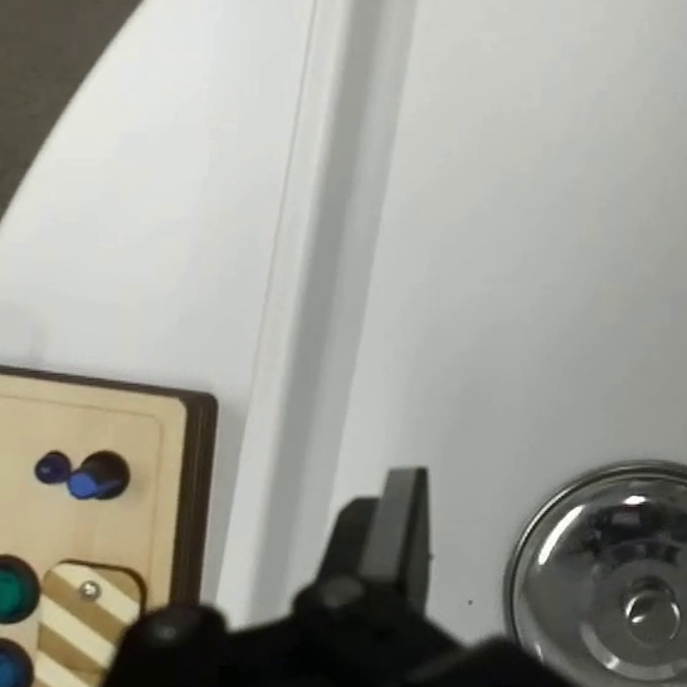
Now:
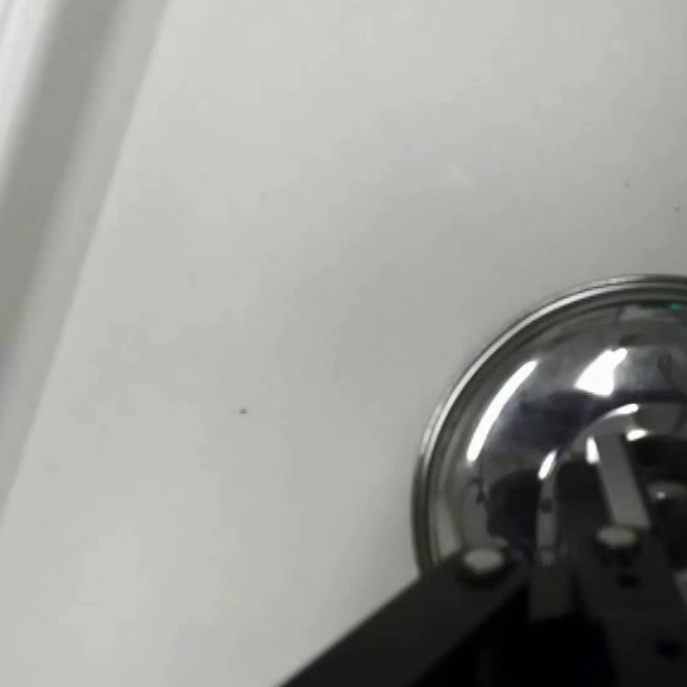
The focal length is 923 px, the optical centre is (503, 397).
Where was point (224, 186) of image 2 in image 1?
[433, 429]
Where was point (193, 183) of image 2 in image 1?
[408, 429]
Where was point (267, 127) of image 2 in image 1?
[461, 378]
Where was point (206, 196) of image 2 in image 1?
[421, 439]
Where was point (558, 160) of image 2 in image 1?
out of view
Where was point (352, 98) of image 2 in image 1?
[526, 345]
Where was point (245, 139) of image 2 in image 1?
[445, 389]
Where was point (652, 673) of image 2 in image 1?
on the gripper
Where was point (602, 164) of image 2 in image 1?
out of view
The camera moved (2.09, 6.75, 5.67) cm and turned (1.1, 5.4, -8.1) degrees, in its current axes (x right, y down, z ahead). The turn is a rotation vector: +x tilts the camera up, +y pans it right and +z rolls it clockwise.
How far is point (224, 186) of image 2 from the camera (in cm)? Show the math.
Match in image 1: (433, 429)
Lens distortion: small
Corrected for the turn = (433, 429) rotated by (-1.1, -5.4, 8.1) degrees = (340, 431)
Shift in y = 431 − 186 = 245 px
Pixels from centre = 431 − 397 = 34 px
Depth = (focal length × move down − pixels from centre × move ahead) / shift = (923 × 6.75 − 34 × 5.67) / 245 = (6230.25 − 192.78) / 245 = 6037.47 / 245 = 24.6 cm
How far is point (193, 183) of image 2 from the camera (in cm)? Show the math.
Match in image 1: (408, 429)
Lens distortion: small
Corrected for the turn = (408, 429) rotated by (-1.1, -5.4, 8.1) degrees = (314, 427)
Shift in y = 427 − 183 = 244 px
Pixels from centre = 427 − 397 = 30 px
Depth = (focal length × move down − pixels from centre × move ahead) / shift = (923 × 6.75 − 30 × 5.67) / 244 = (6230.25 − 170.1) / 244 = 6060.15 / 244 = 24.8 cm
